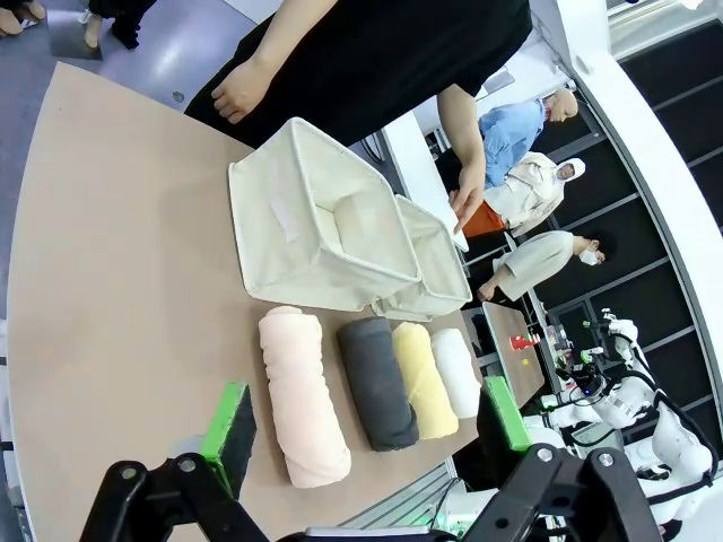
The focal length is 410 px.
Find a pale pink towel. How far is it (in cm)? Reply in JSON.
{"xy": [310, 435], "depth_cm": 41.9}
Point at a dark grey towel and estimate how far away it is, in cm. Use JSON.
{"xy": [388, 417], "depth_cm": 56.5}
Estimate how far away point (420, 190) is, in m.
1.50
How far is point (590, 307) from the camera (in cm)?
380.0
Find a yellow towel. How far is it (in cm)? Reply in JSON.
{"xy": [437, 422], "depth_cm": 69.4}
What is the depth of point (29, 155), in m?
0.30
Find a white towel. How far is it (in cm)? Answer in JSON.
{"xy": [453, 358], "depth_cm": 89.2}
